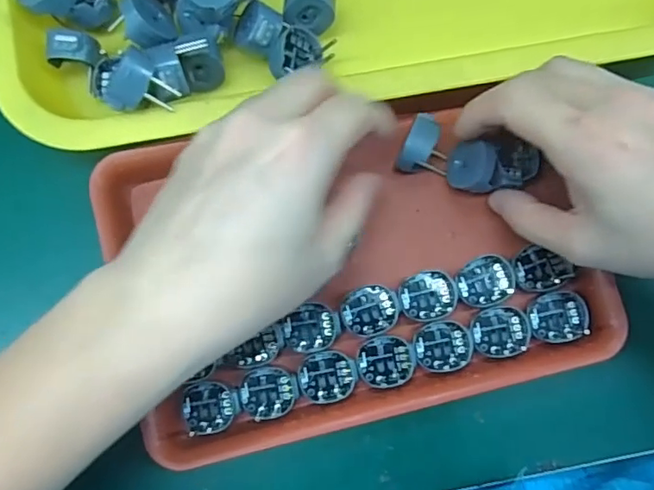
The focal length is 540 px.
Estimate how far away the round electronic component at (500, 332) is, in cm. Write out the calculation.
Endpoints: (470, 331), (530, 331)
True size ~ 3.0 cm
Apparent size = 530 - 470 = 60 px
Distance = focal length * true size / apparent size = 540 * 3.0 / 60 = 27.0 cm
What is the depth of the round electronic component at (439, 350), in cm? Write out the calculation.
Endpoints: (413, 346), (473, 346)
True size ~ 3.0 cm
Apparent size = 473 - 413 = 60 px
Distance = focal length * true size / apparent size = 540 * 3.0 / 60 = 27.0 cm
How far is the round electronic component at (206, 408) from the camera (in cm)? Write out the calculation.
Endpoints: (181, 408), (239, 408)
True size ~ 2.8 cm
Apparent size = 239 - 181 = 58 px
Distance = focal length * true size / apparent size = 540 * 2.8 / 58 = 26.1 cm
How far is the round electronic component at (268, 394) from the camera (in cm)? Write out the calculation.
Endpoints: (238, 394), (298, 394)
True size ~ 2.9 cm
Apparent size = 298 - 238 = 60 px
Distance = focal length * true size / apparent size = 540 * 2.9 / 60 = 26.1 cm
